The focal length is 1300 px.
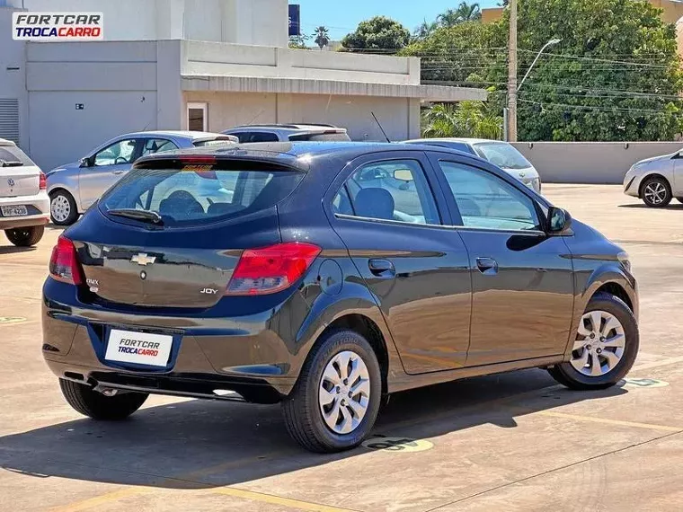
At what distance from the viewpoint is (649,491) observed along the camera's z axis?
5996 mm

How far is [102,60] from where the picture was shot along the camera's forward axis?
30.6 m

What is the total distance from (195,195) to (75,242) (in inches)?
28.2

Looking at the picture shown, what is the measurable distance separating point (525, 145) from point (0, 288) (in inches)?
1249

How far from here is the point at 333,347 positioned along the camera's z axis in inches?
260

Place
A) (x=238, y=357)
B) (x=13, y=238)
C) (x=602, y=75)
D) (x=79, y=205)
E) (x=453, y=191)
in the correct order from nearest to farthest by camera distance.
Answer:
(x=238, y=357) < (x=453, y=191) < (x=13, y=238) < (x=79, y=205) < (x=602, y=75)

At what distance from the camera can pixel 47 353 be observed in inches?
277

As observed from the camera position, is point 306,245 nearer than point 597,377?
Yes

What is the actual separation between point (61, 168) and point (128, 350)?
668 inches

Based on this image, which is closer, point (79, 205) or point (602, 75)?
point (79, 205)

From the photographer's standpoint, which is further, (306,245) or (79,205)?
(79,205)

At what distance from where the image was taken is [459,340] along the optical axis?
24.2 feet

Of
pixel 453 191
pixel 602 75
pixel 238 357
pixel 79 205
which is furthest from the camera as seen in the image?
pixel 602 75

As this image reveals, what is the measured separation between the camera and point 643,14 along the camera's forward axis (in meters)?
64.8

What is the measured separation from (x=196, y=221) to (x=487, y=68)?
70.0 m

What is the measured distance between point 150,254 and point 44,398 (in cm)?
208

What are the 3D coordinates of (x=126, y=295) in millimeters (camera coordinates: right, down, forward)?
(-1114, 207, 6707)

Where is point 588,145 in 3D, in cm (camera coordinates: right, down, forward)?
(806, -360, 4234)

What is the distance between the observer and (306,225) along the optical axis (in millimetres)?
6613

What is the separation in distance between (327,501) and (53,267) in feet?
7.37

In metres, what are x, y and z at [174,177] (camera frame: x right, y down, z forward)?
(-0.91, -0.43, 7.04)

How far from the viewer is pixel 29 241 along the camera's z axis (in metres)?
18.8

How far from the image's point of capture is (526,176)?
23125 millimetres
